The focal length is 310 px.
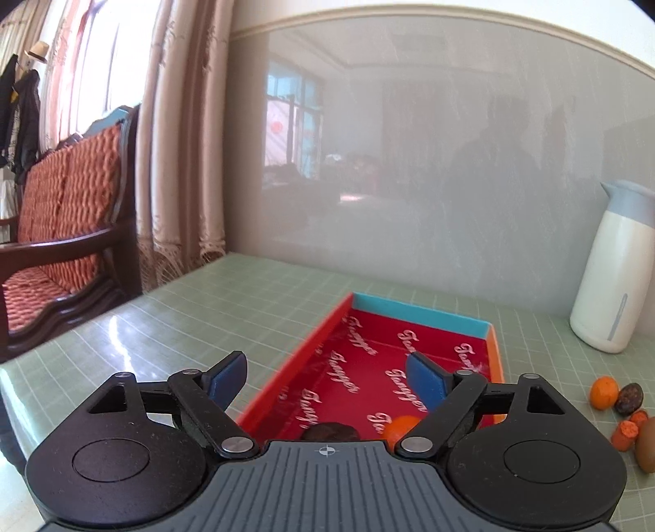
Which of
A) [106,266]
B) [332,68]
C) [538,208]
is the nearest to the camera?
[538,208]

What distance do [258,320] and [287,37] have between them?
23.23 inches

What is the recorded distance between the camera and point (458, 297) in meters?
0.498

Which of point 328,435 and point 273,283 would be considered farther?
point 273,283

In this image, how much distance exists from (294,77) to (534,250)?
577 mm

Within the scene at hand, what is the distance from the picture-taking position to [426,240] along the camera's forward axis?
534 mm

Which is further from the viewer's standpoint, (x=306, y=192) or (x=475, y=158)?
(x=306, y=192)

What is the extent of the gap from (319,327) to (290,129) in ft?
1.528

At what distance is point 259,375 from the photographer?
0.292m

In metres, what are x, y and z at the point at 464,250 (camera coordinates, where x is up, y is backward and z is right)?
(0.059, -0.510, 0.248)

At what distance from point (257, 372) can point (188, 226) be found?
0.461m

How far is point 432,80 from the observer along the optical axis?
434 mm

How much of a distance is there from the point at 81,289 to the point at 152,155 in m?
0.384

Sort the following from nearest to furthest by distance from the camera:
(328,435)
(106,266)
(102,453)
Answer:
(102,453) < (328,435) < (106,266)

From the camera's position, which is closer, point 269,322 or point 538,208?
point 269,322

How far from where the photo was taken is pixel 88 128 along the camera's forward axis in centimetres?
76.6

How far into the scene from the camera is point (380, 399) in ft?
0.886

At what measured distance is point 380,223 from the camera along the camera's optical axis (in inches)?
22.02

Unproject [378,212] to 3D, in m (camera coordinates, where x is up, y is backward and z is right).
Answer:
(0.132, -0.555, 0.096)

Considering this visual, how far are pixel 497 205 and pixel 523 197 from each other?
0.173 ft

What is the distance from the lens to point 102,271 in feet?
2.101

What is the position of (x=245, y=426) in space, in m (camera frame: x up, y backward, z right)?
(-0.088, -0.168, -0.050)

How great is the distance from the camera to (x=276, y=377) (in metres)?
0.206
